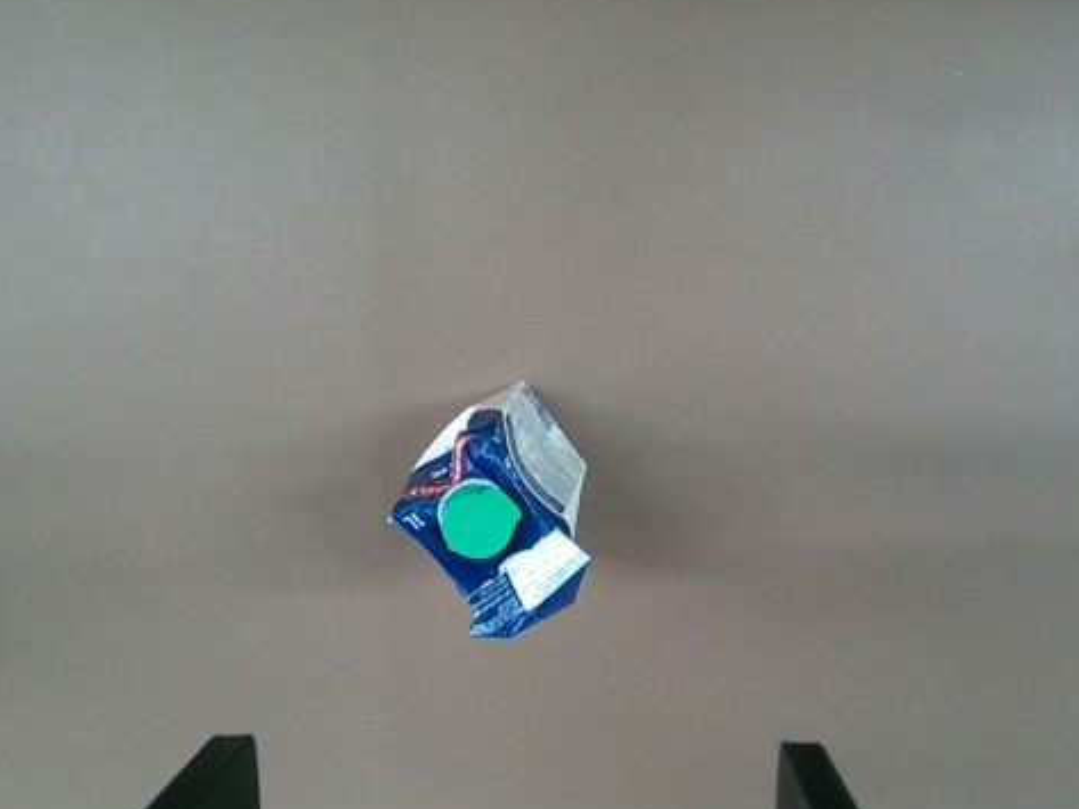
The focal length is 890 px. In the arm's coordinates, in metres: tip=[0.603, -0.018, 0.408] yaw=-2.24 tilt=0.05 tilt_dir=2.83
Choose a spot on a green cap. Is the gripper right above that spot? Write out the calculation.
Green cap: pixel (480, 513)
Where the gripper would land: (550, 454)
Gap right in the image ≈ -0.029 m
Gap up in the image ≈ -0.004 m
Image right, in the arm's axes = (cos(yaw), sin(yaw)) = (cos(-2.24), sin(-2.24)) = (-0.620, -0.784)
Image up, in the arm's axes = (-sin(yaw), cos(yaw)) = (0.784, -0.620)
Move = gap right × image right + gap up × image up = -0.029 × (-0.620, -0.784) + (-0.004) × (0.784, -0.620) = (0.015, 0.025) m
Target = tip + move = (0.603, -0.018) + (0.015, 0.025) = (0.618, 0.007) m
Distance to move = √(0.015² + 0.025²) = 0.029 m
Lined up (within 0.02 m)? 0.029 ≥ 0.02, so no
